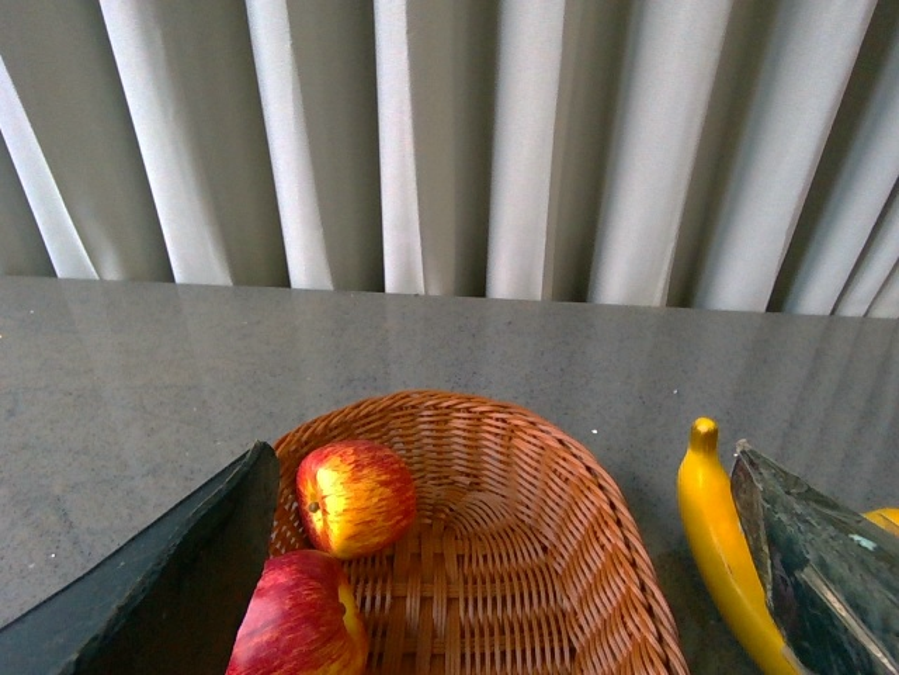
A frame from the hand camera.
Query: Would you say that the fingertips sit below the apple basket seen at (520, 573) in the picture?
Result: No.
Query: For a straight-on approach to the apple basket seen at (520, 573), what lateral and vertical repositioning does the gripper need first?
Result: Just 3.5 cm right and 21.9 cm down.
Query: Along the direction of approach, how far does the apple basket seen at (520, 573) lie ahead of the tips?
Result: Still 14.7 cm.
